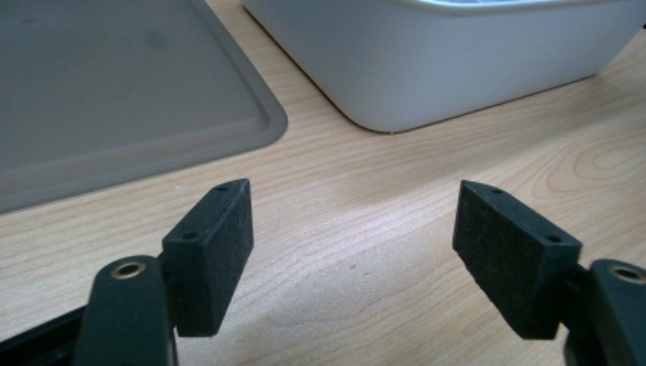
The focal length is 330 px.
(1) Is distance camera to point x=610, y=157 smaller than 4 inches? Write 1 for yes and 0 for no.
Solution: 0
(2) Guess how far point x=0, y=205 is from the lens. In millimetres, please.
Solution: 132 millimetres, roughly.
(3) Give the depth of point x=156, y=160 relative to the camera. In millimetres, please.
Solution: The depth is 161 millimetres.
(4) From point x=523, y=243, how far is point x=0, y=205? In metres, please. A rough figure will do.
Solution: About 0.18 metres apart.
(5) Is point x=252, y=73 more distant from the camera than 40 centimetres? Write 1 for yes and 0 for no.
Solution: 0
